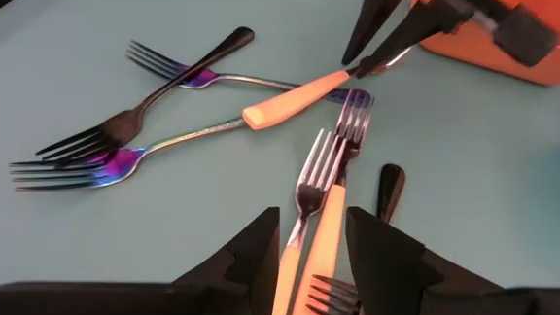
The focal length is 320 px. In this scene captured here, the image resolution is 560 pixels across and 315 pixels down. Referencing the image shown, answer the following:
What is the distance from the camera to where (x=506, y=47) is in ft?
0.646

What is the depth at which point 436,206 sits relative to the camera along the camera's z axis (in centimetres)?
23.8

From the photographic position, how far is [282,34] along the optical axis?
1.029ft

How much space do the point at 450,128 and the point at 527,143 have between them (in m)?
0.078

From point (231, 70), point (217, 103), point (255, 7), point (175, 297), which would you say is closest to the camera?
point (175, 297)

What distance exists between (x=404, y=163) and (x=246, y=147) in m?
0.129

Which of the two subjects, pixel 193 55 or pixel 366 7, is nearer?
pixel 366 7

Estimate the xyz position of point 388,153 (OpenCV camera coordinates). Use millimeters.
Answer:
(89, -4, 258)

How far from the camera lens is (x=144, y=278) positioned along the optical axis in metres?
0.179

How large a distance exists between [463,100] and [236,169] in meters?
0.236

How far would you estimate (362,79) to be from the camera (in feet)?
0.982

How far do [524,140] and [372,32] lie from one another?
183 mm

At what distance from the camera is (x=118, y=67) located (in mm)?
257

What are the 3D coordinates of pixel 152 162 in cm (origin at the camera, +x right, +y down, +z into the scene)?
(-8.8, 0.4, 21.8)

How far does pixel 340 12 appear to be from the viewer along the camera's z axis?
35.0 centimetres

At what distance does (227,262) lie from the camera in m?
0.065

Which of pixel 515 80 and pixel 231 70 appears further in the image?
pixel 515 80

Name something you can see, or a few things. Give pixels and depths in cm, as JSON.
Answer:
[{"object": "orange-handled fork", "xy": [295, 101], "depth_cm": 25.3}]
